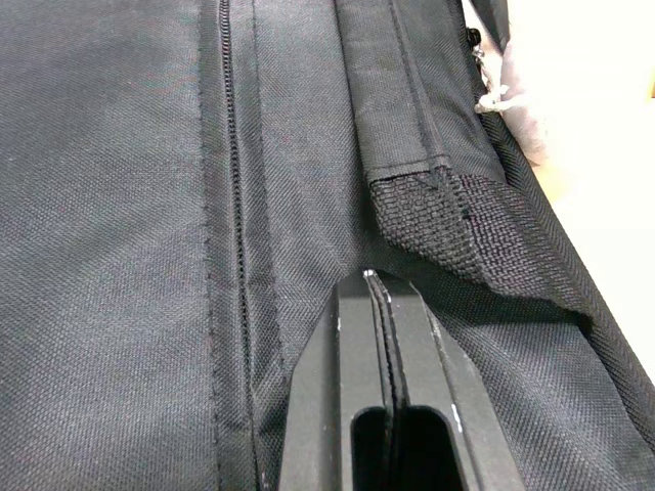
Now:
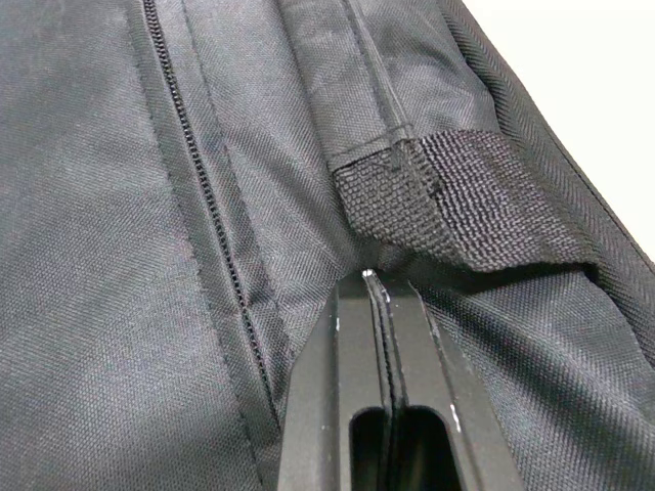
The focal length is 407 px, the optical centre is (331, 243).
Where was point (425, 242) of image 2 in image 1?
[451, 257]
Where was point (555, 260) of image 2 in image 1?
[559, 303]
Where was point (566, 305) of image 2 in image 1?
[562, 351]
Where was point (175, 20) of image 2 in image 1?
[243, 24]
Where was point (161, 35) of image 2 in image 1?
[228, 31]
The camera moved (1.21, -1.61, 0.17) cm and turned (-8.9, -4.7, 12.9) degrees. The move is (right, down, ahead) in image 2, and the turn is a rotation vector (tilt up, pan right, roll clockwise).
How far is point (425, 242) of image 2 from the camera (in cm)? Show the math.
In image 1: (451, 257)
Lens distortion: small
With the camera's turn undone = (451, 257) rotated by (8.9, 4.7, -12.9) degrees = (483, 161)
Parallax in y = 161 - 242 = -81 px
Pixels from centre = 161 - 243 = -82 px
Depth = (focal length * move down - pixels from centre * move ahead) / parallax = (407 * (-1.61) - (-82) * 0.17) / (-81) = (-655.27 - (-13.94)) / (-81) = -641.33 / (-81) = 7.9 cm
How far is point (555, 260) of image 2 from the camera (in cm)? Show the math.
In image 1: (559, 303)
Lens distortion: small
With the camera's turn undone = (559, 303) rotated by (8.9, 4.7, -12.9) degrees = (606, 183)
Parallax in y = 183 - 260 = -77 px
Pixels from centre = 183 - 243 = -60 px
Depth = (focal length * move down - pixels from centre * move ahead) / parallax = (407 * (-1.61) - (-60) * 0.17) / (-77) = (-655.27 - (-10.2)) / (-77) = -645.07 / (-77) = 8.4 cm
